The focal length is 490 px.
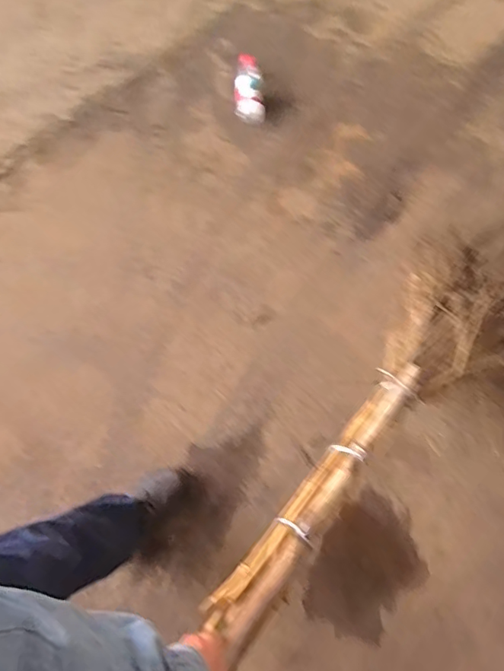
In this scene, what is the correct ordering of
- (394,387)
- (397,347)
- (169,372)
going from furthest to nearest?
(169,372) > (397,347) > (394,387)

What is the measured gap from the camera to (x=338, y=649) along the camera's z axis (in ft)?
3.425

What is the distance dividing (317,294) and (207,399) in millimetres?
393

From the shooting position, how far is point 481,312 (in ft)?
3.877

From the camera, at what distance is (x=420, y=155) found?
1.416 metres

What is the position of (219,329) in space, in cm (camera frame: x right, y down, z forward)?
(-8.2, -1.5, 124.1)

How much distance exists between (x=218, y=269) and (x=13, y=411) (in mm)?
618

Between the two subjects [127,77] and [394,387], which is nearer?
[394,387]

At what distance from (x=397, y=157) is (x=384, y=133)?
0.089 metres

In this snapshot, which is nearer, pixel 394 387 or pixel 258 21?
pixel 394 387

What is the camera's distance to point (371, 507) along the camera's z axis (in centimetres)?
108.9

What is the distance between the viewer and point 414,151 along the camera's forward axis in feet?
4.657

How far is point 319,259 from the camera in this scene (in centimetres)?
132.0

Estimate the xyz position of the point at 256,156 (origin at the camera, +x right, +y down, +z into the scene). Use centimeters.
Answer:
(1.4, -52.4, 142.8)

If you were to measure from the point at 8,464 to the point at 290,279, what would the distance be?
818 mm

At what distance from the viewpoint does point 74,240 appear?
127.2 cm

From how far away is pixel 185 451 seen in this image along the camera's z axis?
114.8 cm

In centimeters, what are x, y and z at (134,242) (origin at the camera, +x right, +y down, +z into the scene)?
(-31.1, -24.6, 129.0)

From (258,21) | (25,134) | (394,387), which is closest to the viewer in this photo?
(394,387)

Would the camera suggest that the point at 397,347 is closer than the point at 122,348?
Yes

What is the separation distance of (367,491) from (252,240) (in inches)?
27.57

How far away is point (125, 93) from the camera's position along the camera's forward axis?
4.824ft

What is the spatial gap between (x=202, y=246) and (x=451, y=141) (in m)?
0.796
